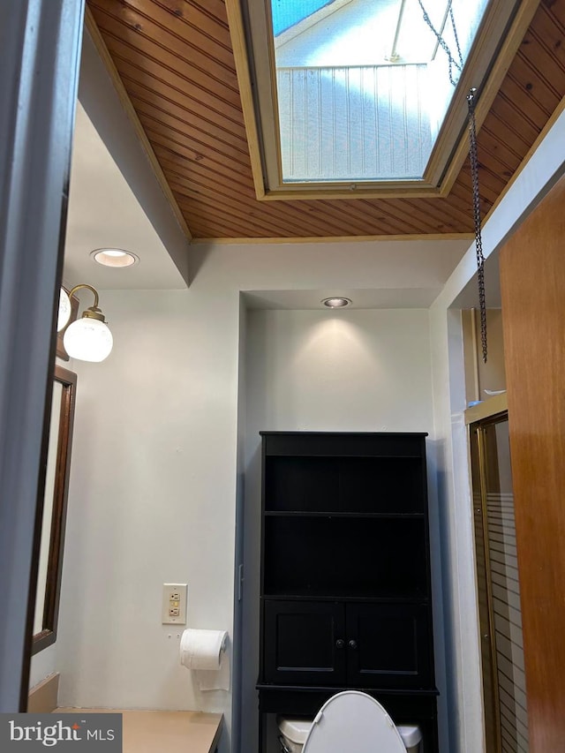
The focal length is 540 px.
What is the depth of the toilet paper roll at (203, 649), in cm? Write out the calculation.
Edges: (179, 649), (225, 649)
Real size ≈ 16.5 cm
Size in pixels = 225 − 179 = 46 px
Depth = focal length × real size ÷ size in pixels = 540 × 16.5 ÷ 46 = 193.7 cm
